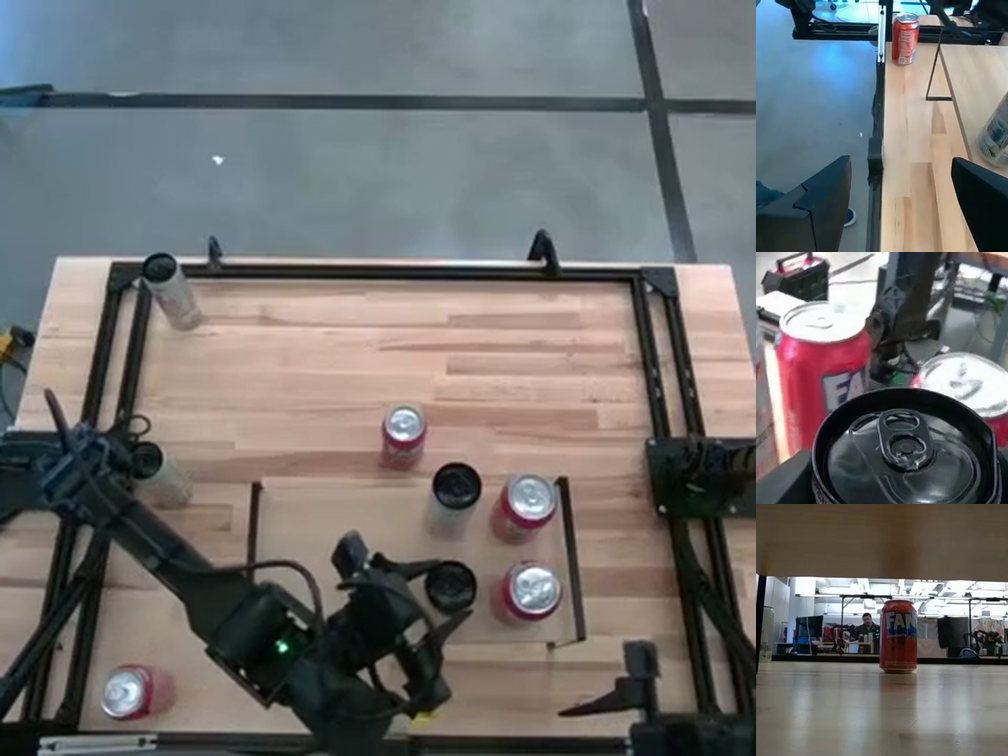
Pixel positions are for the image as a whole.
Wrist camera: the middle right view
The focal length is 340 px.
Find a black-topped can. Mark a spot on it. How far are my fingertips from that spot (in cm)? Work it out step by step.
Where the fingertips would meet: at (904, 466), depth ≈ 11.0 cm
Black-topped can: at (903, 474), depth ≈ 9.0 cm
Forward = object depth − fingertip depth = 9.0 − 11.0 = -2.0 cm
Right of the fingertips ≈ -0.2 cm
Down from the fingertips ≈ -0.1 cm
Total distance = √(forward² + right² + down²) = √((-2.0)² + (-0.2)² + (-0.1)²) = 2.0 cm
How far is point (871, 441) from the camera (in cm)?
9.8
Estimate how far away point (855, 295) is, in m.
2.892
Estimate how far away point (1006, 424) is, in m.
0.173
